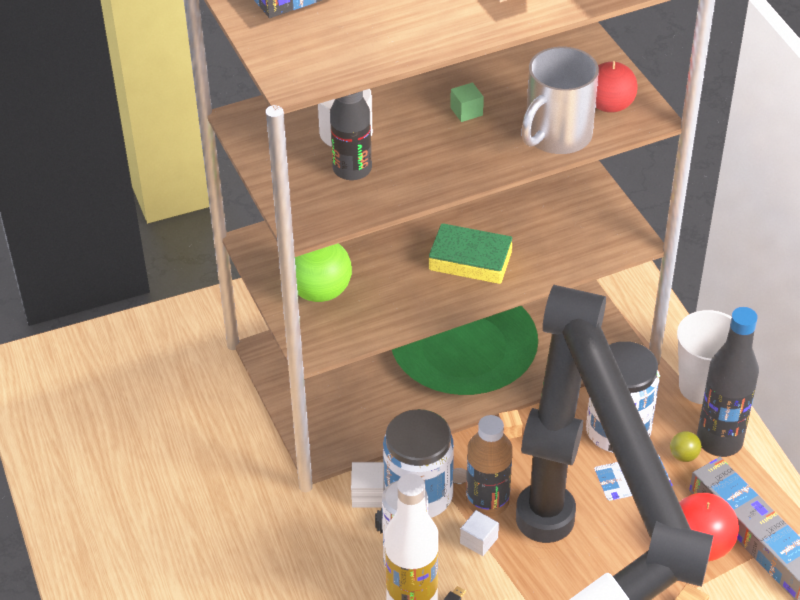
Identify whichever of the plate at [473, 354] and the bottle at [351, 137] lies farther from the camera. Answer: the plate
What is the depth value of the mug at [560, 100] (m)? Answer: 1.89 meters
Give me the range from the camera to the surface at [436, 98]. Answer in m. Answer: 2.02 meters
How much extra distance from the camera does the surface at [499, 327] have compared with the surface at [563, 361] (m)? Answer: 0.38 meters
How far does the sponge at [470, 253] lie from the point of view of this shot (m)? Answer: 2.09 meters
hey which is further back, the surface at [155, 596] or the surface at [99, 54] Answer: the surface at [99, 54]
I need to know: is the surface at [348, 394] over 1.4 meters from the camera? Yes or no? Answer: yes
